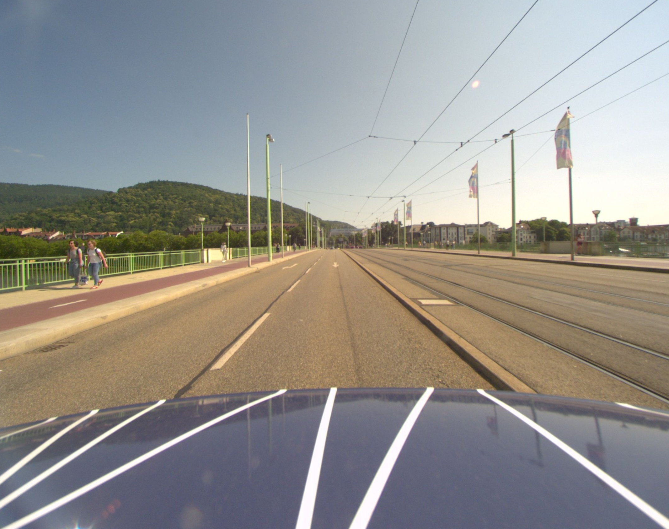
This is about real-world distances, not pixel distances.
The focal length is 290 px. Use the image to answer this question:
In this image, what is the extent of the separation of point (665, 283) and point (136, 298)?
18155mm

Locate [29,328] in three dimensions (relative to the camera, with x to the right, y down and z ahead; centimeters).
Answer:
(-606, 124, 574)

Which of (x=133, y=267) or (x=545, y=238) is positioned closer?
(x=133, y=267)

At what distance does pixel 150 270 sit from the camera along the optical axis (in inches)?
618

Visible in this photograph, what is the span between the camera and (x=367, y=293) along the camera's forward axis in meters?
9.35

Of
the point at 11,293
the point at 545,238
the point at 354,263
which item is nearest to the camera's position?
the point at 11,293

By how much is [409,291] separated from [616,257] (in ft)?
68.2

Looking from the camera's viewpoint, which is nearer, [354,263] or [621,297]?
[621,297]

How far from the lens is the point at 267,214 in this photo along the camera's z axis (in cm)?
2397

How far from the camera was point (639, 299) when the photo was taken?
7.26 m

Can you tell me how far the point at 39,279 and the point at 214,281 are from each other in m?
5.59

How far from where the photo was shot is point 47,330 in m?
5.53

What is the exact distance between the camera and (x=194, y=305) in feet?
27.9

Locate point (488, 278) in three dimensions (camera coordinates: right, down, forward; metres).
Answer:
(6.28, 0.54, 11.75)

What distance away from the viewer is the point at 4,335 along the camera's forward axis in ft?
17.2

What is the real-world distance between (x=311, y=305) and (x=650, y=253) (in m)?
23.2

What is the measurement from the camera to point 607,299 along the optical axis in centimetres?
751

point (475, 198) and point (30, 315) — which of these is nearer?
point (30, 315)

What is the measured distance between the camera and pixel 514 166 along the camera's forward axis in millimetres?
23782

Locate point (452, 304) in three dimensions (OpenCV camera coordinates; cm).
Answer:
(296, 98, 727)

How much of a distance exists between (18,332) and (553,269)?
20.8 meters

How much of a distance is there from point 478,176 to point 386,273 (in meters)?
22.4

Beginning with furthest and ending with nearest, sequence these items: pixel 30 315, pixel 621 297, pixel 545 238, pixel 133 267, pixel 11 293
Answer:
pixel 545 238
pixel 133 267
pixel 11 293
pixel 621 297
pixel 30 315
